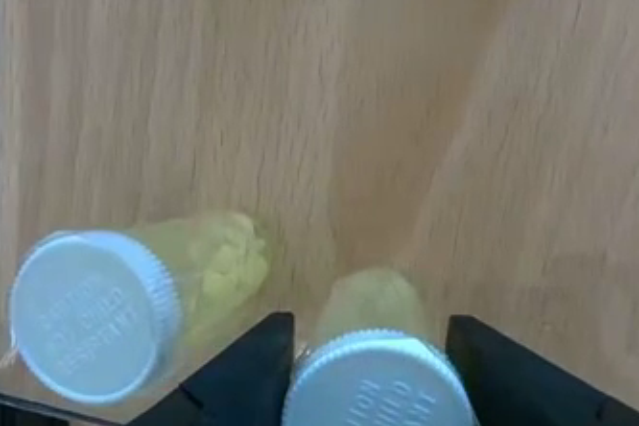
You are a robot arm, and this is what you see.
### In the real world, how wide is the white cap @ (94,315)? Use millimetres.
27 millimetres

